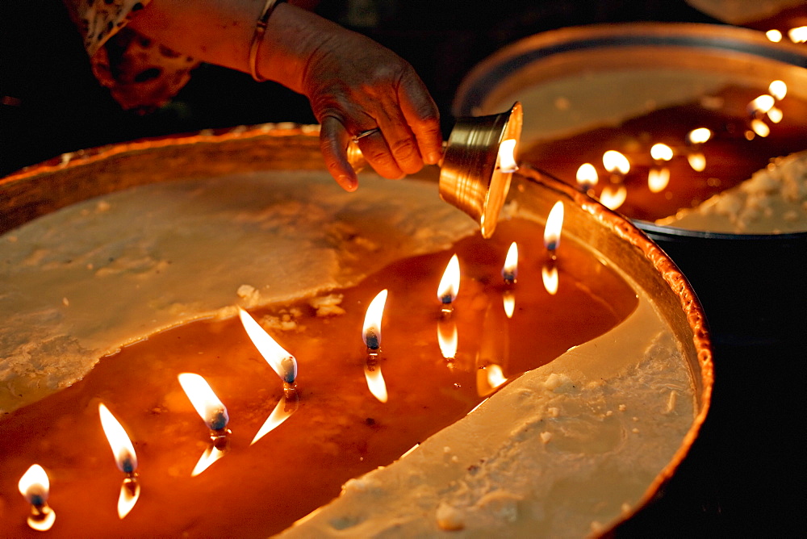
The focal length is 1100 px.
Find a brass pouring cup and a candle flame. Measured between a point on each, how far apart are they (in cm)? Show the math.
Brass pouring cup: pixel (472, 165), depth ~ 85.5 cm
Candle flame: pixel (269, 348), depth ~ 79.2 cm
Offset in the image plane ~ 20.3 cm
Depth offset = 85.5 - 79.2 = 6.3 cm
Straight-line distance = sqrt(offset in the image plane**2 + depth offset**2) = sqrt(20.3**2 + 6.3**2) = 21.3 cm
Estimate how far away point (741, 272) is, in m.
0.901
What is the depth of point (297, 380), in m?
0.805
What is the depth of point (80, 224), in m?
1.000
